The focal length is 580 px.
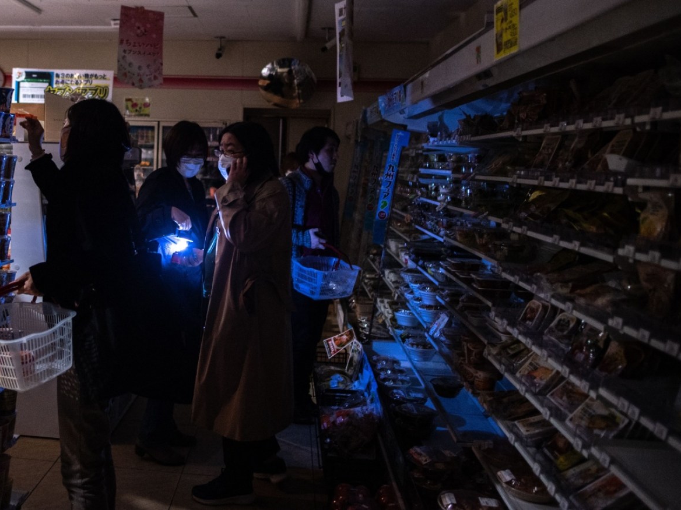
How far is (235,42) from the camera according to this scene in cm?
865

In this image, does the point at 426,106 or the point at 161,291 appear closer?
the point at 161,291

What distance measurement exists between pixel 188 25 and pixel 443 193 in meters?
5.61

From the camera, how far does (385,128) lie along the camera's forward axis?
5478 mm

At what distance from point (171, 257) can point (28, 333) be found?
1120 millimetres

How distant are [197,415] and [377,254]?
2580mm

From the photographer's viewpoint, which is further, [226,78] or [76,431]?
[226,78]

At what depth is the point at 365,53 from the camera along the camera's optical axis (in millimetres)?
8513

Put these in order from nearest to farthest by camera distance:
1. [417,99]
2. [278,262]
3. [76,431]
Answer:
[76,431] < [278,262] < [417,99]

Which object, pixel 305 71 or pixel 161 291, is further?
pixel 305 71

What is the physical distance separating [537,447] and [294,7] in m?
5.98

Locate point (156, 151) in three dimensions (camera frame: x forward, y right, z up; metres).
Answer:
(8.86, -2.82, 1.60)

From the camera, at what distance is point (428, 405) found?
3589 mm

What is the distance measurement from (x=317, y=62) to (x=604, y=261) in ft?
23.6

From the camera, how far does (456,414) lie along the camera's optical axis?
298 cm

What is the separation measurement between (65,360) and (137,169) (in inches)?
250

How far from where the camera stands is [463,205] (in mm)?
3112

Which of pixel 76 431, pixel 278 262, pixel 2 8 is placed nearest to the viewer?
pixel 76 431

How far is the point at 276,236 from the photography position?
2.72m

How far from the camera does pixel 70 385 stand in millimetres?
2317

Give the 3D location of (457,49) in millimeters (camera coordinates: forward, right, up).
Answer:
(2659, 537, 943)

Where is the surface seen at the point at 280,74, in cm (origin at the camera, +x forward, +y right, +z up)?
(797, -82, 249)

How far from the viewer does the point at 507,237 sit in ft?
9.40
